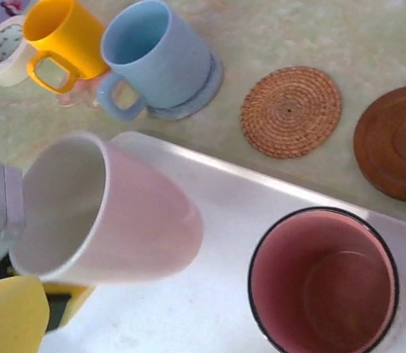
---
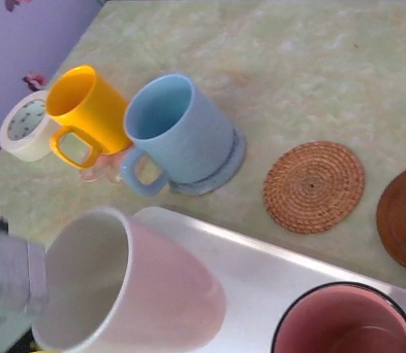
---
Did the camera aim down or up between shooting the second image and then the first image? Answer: down
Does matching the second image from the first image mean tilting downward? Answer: no
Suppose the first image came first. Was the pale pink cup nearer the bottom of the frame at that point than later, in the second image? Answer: no
